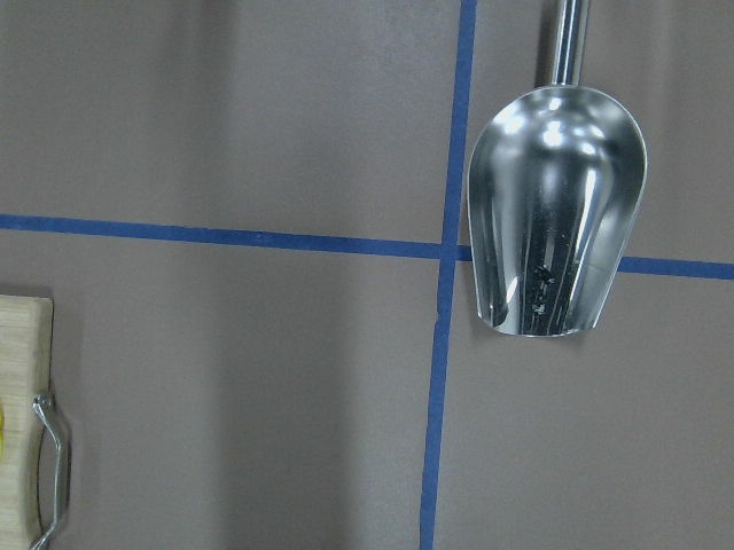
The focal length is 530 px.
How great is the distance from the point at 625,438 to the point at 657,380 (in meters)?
0.041

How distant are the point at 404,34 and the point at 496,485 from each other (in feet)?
0.957

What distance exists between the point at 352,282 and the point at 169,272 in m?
0.121

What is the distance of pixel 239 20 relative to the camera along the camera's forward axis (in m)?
0.340

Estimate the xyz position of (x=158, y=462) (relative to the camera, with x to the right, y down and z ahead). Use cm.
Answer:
(-13.9, 12.6, 35.3)

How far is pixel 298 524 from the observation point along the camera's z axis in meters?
0.348

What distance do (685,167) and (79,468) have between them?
0.436 m

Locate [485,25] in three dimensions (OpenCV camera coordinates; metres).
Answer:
(0.073, -0.154, 0.330)

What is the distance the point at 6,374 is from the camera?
1.114 feet

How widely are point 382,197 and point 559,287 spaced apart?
12.0cm

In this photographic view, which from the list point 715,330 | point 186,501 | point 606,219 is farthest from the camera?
point 186,501

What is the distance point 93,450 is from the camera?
13.98 inches

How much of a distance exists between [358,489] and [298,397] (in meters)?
0.072

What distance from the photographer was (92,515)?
1.170ft

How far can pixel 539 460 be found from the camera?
13.24 inches

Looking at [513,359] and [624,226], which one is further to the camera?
[513,359]

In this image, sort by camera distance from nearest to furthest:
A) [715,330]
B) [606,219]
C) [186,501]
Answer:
[606,219] → [715,330] → [186,501]

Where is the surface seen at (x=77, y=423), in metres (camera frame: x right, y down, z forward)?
(-0.195, 0.101, 0.355)

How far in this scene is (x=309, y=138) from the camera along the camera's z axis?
1.113 ft

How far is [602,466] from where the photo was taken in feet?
1.095

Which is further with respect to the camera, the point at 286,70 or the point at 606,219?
the point at 286,70

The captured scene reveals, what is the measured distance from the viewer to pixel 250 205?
343 millimetres

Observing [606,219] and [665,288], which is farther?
[665,288]
